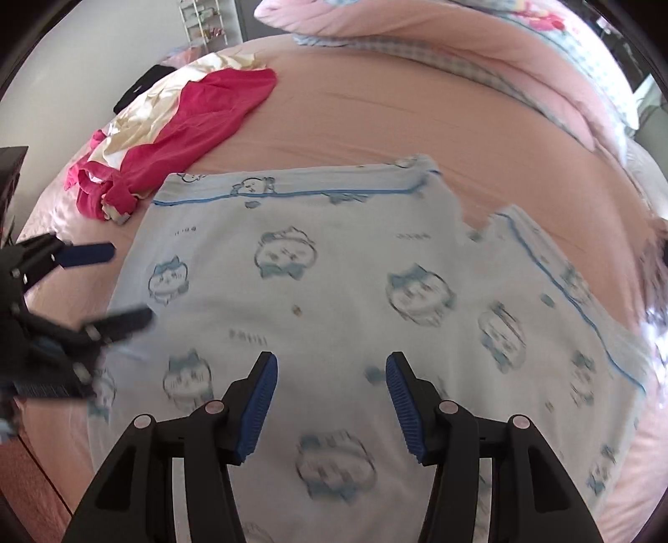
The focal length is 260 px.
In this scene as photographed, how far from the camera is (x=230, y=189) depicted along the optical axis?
217mm

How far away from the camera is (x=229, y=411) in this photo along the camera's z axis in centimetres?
7.1

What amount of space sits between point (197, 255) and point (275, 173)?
10.6 centimetres

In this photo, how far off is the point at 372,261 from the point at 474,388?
108 millimetres

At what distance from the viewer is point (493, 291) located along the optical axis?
160 millimetres

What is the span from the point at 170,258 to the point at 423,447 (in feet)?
0.712

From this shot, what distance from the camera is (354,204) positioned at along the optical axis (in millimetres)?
199

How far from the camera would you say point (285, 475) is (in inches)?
4.71

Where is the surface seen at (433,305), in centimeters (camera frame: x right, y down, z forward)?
(6.6, 1.0, 16.0)

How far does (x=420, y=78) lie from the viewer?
0.337m

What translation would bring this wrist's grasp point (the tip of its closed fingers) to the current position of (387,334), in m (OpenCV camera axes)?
(0.032, -0.010, 0.024)

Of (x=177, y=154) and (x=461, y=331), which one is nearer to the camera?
(x=461, y=331)

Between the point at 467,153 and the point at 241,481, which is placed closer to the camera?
the point at 241,481

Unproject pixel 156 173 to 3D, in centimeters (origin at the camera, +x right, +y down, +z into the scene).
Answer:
(-20.2, -13.4, 22.3)

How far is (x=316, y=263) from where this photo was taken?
17.8 centimetres

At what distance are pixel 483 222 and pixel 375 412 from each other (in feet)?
0.567

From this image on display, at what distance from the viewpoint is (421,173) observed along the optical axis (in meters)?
0.213

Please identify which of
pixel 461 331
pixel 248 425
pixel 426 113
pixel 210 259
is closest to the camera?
pixel 248 425

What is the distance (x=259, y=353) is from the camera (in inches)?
5.96

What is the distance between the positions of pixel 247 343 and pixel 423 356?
0.109 m

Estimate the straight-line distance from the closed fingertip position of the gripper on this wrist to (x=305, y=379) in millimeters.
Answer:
28

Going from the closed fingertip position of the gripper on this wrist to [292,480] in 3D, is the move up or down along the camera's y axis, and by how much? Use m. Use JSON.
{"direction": "down", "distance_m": 0.073}

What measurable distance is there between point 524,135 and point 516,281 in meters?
0.293

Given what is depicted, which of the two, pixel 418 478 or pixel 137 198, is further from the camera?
pixel 137 198

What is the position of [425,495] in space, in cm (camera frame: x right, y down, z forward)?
(5.5, 12.1, 10.9)

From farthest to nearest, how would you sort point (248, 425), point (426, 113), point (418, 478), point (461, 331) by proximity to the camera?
point (426, 113)
point (461, 331)
point (418, 478)
point (248, 425)

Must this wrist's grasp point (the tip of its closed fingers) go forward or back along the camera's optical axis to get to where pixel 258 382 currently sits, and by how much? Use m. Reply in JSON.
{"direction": "back", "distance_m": 0.041}
